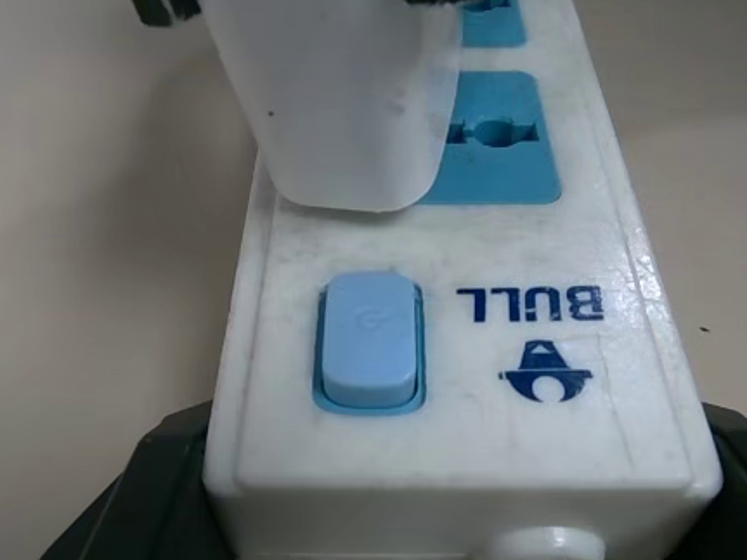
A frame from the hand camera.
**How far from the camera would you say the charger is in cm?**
Approximately 7.2 cm

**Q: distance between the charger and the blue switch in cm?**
Approximately 3.0 cm

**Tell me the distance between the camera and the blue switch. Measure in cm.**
Approximately 8.1 cm

